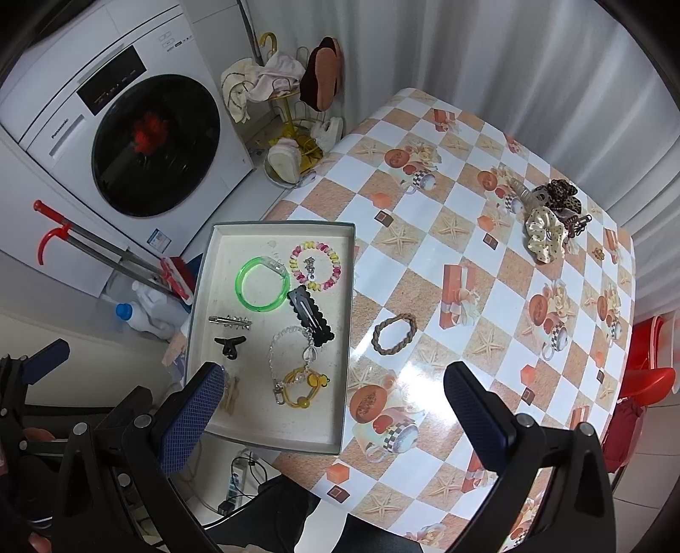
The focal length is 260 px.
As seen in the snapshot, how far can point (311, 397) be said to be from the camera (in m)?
0.303

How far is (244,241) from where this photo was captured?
37.2 centimetres

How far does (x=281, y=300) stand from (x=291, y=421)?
0.157 metres

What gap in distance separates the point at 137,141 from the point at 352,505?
3.172 ft

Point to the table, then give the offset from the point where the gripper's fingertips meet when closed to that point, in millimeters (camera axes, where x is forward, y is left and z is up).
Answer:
(446, 179), offset (264, -196, 229)

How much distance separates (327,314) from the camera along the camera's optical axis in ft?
1.095

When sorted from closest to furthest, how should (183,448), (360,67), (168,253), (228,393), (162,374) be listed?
(183,448)
(228,393)
(360,67)
(162,374)
(168,253)

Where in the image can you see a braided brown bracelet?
(394, 334)

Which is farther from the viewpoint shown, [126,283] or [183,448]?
[126,283]

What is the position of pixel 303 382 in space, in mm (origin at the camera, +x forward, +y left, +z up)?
(311, 37, -114)

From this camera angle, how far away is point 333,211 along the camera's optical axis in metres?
0.381

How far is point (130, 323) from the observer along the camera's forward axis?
71.8cm

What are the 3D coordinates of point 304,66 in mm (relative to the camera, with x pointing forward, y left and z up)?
(671, 103, 796)

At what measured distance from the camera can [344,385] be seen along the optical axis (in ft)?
0.964

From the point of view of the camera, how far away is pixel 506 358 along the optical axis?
302mm

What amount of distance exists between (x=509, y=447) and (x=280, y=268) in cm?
31.9

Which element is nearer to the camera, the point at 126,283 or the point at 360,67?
the point at 360,67

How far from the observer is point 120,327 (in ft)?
2.178

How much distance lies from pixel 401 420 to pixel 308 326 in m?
0.170
